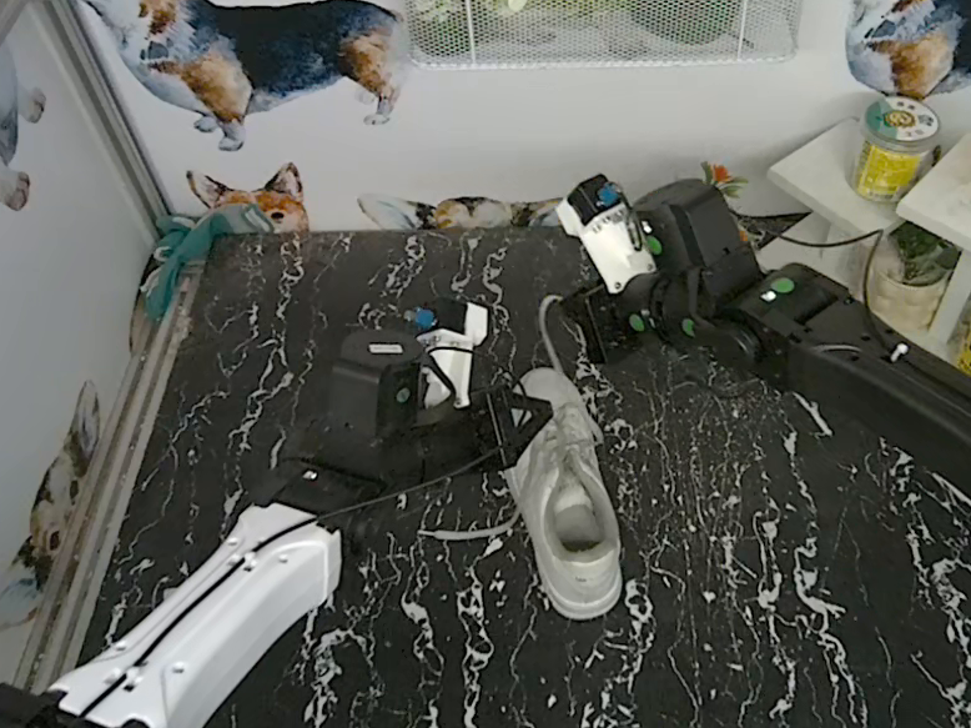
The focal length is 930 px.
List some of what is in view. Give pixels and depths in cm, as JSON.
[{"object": "white sneaker", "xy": [564, 480], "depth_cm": 89.9}, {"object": "teal cloth", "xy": [182, 239], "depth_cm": 120.7}]
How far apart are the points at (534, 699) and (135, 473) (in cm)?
50.5
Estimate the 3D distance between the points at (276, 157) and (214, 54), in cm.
15.1
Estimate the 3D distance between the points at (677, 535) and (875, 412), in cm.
42.1
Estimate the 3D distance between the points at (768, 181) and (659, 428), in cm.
31.2
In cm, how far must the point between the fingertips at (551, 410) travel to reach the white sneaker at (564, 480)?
10.6
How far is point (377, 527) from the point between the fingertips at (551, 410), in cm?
22.8
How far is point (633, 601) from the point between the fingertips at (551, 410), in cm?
23.1
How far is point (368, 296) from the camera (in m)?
1.171
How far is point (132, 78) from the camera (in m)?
1.081
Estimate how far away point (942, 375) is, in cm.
57.2
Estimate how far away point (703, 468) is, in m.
1.014
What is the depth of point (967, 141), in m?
1.006
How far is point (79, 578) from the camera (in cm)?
96.1
